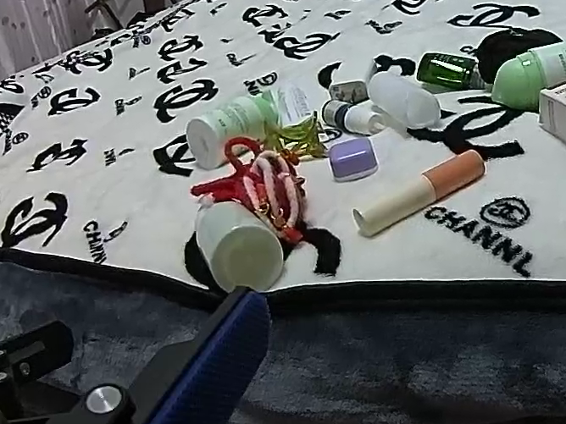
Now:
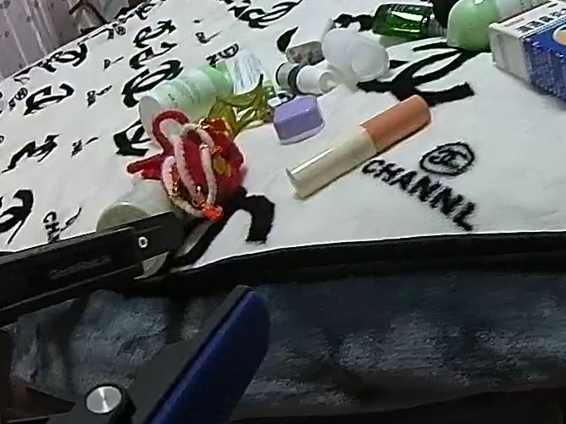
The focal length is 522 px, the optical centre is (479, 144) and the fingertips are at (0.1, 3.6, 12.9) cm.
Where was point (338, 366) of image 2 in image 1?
[407, 390]
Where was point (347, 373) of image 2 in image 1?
[413, 396]
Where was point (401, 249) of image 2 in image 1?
[470, 289]
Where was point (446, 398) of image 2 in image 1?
[500, 420]
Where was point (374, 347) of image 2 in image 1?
[442, 374]
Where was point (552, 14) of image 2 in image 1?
out of view
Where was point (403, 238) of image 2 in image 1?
[472, 280]
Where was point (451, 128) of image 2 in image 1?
[505, 183]
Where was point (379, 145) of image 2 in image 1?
[439, 193]
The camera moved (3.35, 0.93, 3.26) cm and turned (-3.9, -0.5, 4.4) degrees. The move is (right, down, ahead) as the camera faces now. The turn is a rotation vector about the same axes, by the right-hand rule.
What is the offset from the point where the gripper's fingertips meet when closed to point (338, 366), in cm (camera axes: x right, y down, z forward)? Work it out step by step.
In image 1: (407, 390)
Lens distortion: too large to triangulate
Estimated depth: about 18.9 cm
Right of the camera: about -5.6 cm
Down from the camera: about 8.9 cm
From the fingertips = (right, down, depth) - fingertips = (-5.6, 8.9, 18.9) - (0.1, 3.6, 12.9) = (-5.7, 5.3, 6.0) cm
If I closed now, would that point be between the fingertips? no
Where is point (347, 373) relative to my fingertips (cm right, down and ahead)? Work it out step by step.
In image 1: (413, 396)
Lens distortion: too large to triangulate
Estimated depth: about 18.9 cm
Right of the camera: about -5.3 cm
Down from the camera: about 9.1 cm
From the fingertips = (right, down, depth) - fingertips = (-5.3, 9.1, 18.9) - (0.1, 3.6, 12.9) = (-5.4, 5.5, 6.0) cm
If I closed now, would that point be between the fingertips? no
